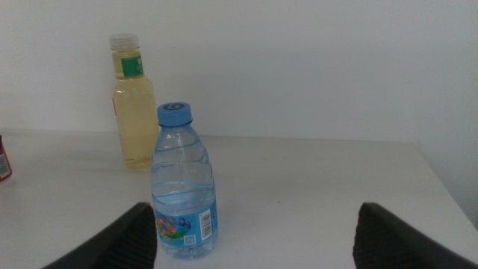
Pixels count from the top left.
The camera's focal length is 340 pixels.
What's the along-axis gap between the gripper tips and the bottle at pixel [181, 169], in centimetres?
About 18.7 cm.

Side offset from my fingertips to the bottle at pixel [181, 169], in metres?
Left 0.061 m.

